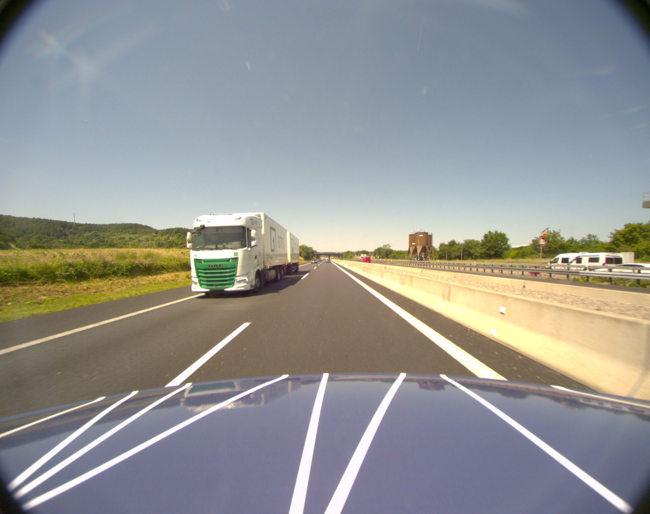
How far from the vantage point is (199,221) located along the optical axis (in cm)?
978

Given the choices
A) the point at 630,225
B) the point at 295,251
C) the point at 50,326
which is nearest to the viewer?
the point at 50,326

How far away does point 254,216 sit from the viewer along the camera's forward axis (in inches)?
473

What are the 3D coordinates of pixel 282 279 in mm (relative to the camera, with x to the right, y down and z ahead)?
(-3264, 1452, 16945)

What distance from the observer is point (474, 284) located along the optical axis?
28.1 ft

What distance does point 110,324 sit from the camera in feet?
20.6

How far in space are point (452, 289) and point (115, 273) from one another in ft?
64.1

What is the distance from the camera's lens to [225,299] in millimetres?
9815

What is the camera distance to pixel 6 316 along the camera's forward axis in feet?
26.6

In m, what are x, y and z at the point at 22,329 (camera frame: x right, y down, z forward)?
(-8.11, 1.86, 6.09)

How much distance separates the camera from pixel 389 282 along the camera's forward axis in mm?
11217

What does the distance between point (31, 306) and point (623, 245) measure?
310ft

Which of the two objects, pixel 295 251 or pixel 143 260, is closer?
pixel 143 260

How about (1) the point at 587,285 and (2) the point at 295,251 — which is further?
(2) the point at 295,251

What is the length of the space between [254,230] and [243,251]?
1.49 m

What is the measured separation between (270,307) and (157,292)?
8.99 meters

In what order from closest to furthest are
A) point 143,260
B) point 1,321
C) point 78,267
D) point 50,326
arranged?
1. point 50,326
2. point 1,321
3. point 78,267
4. point 143,260

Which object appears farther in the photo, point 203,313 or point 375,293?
point 375,293

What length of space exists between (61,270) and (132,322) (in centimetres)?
1028

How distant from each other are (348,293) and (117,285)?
14393mm

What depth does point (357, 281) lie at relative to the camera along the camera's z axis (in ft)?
50.0

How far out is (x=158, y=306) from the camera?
869 centimetres

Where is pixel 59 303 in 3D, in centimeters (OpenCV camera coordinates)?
(-1178, 194, 1008)
